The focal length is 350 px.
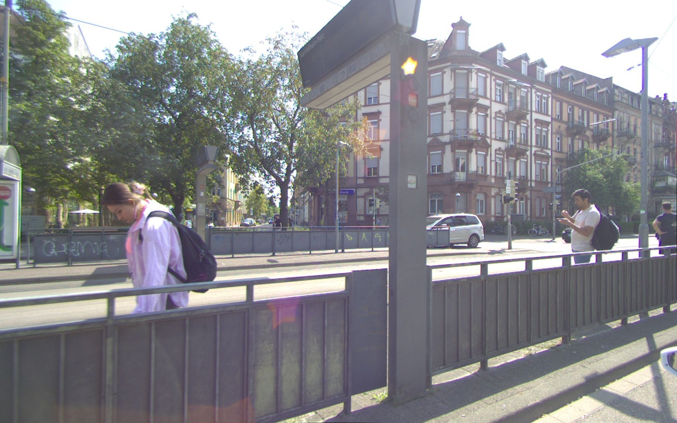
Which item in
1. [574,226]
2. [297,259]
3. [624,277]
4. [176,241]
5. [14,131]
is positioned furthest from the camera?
[14,131]

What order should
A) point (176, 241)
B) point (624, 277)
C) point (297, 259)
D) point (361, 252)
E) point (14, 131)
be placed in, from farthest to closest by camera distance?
point (14, 131)
point (361, 252)
point (297, 259)
point (624, 277)
point (176, 241)

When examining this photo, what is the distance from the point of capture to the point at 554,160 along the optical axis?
40172 millimetres

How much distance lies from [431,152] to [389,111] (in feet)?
106

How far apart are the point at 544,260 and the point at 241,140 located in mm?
15251

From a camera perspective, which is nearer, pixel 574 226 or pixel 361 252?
pixel 574 226

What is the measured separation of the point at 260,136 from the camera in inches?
806

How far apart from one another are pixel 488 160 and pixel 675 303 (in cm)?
3063

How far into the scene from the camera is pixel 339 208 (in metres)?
36.8

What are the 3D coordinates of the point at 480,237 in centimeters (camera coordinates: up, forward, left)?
(-119, 1850, -739)

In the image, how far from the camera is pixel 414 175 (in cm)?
268

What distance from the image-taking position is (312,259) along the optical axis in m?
10.9

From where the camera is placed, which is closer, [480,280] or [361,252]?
[480,280]

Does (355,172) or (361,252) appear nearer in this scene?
(361,252)

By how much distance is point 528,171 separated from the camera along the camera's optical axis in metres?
37.5

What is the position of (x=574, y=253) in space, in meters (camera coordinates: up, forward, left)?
(-0.56, 5.19, -3.48)

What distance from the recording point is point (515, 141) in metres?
36.4

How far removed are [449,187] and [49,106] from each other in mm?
28688

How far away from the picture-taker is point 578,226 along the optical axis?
5.17m

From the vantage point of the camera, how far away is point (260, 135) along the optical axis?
20.6m

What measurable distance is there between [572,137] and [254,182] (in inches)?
1576

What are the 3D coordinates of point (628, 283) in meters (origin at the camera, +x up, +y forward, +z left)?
(-0.90, 4.68, -3.87)

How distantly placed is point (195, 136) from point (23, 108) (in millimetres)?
8151
